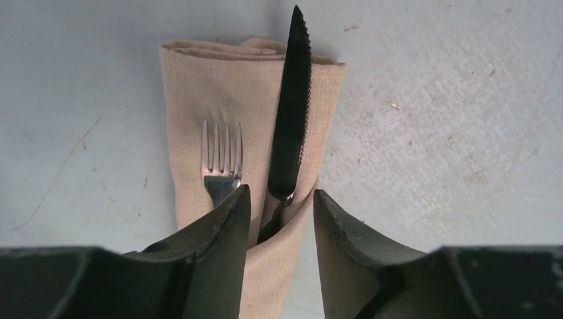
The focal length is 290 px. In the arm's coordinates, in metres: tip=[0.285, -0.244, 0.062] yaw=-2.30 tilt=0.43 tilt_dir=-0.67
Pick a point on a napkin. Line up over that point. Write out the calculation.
Napkin: pixel (222, 78)
Spot straight below the gripper: (281, 167)
Gap right in the picture ≈ -0.029 m
Gap up in the picture ≈ 0.056 m
Picture right, in the arm's axes = (cos(yaw), sin(yaw)) = (cos(-2.30), sin(-2.30)) = (-0.666, -0.746)
Picture up, in the arm's axes = (-sin(yaw), cos(yaw)) = (0.746, -0.666)
Move = gap right × picture right + gap up × picture up = -0.029 × (-0.666, -0.746) + 0.056 × (0.746, -0.666) = (0.061, -0.016) m
Goal = tip + move = (0.285, -0.244) + (0.061, -0.016) = (0.346, -0.260) m
Length of the move = √(0.061² + (-0.016)²) = 0.063 m
Lined up to begin with (within 0.02 m)? 0.063 ≥ 0.02, so no
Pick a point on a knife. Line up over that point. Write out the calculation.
Knife: pixel (290, 129)
Spot straight below the gripper: (281, 167)
Gap right in the picture ≈ 0.006 m
Gap up in the picture ≈ 0.025 m
Picture right, in the arm's axes = (cos(yaw), sin(yaw)) = (cos(-2.30), sin(-2.30)) = (-0.666, -0.746)
Picture up, in the arm's axes = (-sin(yaw), cos(yaw)) = (0.746, -0.666)
Move = gap right × picture right + gap up × picture up = 0.006 × (-0.666, -0.746) + 0.025 × (0.746, -0.666) = (0.015, -0.021) m
Goal = tip + move = (0.285, -0.244) + (0.015, -0.021) = (0.300, -0.265) m
Length of the move = √(0.015² + (-0.021)²) = 0.026 m
Lined up to begin with (within 0.02 m)? 0.026 ≥ 0.02, so no
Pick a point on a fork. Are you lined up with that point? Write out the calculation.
Fork: pixel (222, 179)
Spot straight below the gripper: (281, 167)
Gap right in the picture ≈ -0.038 m
Gap up in the picture ≈ -0.010 m
Picture right, in the arm's axes = (cos(yaw), sin(yaw)) = (cos(-2.30), sin(-2.30)) = (-0.666, -0.746)
Picture up, in the arm's axes = (-sin(yaw), cos(yaw)) = (0.746, -0.666)
Move = gap right × picture right + gap up × picture up = -0.038 × (-0.666, -0.746) + (-0.010) × (0.746, -0.666) = (0.018, 0.035) m
Goal = tip + move = (0.285, -0.244) + (0.018, 0.035) = (0.303, -0.209) m
Length of the move = √(0.018² + 0.035²) = 0.039 m
Lined up (within 0.02 m)? 0.039 ≥ 0.02, so no
